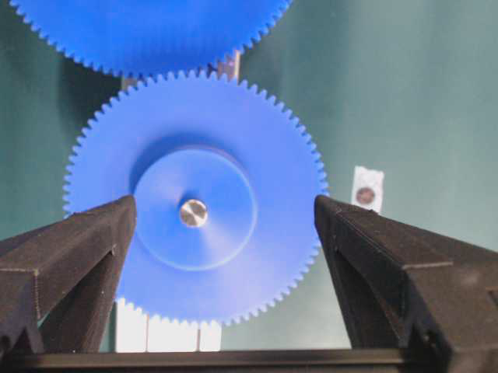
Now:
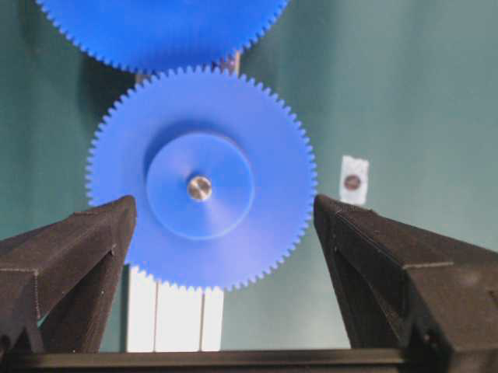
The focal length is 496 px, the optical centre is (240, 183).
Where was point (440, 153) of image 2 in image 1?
[461, 164]
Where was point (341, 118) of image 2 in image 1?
[352, 125]
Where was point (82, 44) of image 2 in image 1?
[58, 44]
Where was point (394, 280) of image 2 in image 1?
on the gripper
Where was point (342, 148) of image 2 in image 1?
[354, 159]
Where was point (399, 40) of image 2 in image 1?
[418, 37]
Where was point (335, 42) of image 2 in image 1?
[346, 40]
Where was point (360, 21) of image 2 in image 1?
[374, 16]
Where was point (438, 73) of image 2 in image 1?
[461, 75]
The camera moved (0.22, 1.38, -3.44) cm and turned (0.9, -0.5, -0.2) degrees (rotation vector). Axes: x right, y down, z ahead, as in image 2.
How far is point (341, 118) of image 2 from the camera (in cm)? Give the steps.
In image 1: (352, 125)
Lens distortion: small
Without the rotation = (352, 125) rotated by (-0.9, 0.5, 0.2) degrees = (357, 133)
Shift in x = 357 − 341 = 16 px
Pixels from centre = 357 − 240 = 117 px
Depth = (focal length × move right − pixels from centre × move ahead) ÷ shift = (496 × 0.22 − 117 × (-3.44)) ÷ 16 = (109.12 − (-402.48)) ÷ 16 = 511.6 ÷ 16 = 32.0 cm
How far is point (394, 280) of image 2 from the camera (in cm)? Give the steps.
In image 1: it moves with the camera, so can't triangulate
Depth by eye ≈ 10.5 cm
